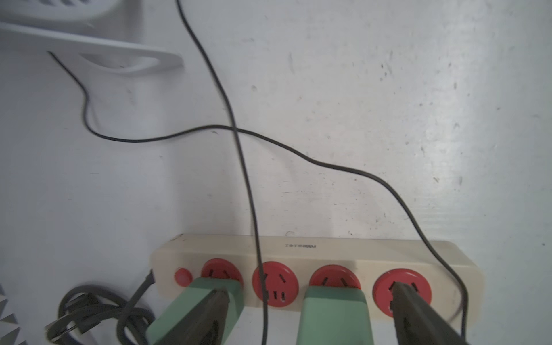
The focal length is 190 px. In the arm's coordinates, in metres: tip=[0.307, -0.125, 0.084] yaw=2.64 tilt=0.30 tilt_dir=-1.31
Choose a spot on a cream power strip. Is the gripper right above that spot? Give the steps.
Cream power strip: at (316, 249)
Where the gripper would land: (306, 225)
Error right in the picture ≈ 0.010 m
Error up in the picture ≈ -0.008 m
Picture right, in the arm's axes = (cos(yaw), sin(yaw)) = (cos(2.64), sin(2.64)) = (-0.877, 0.481)
Picture up, in the arm's axes = (-sin(yaw), cos(yaw)) = (-0.481, -0.877)
Move = error right * picture right + error up * picture up = 0.010 * (-0.877, 0.481) + (-0.008) * (-0.481, -0.877) = (-0.005, 0.012) m
Target = tip + move = (0.307, -0.125) + (-0.005, 0.012) = (0.302, -0.113) m
Distance to move = sqrt((-0.005)^2 + 0.012^2) = 0.013 m
Lined up (within 0.02 m)? 0.013 < 0.02, so yes
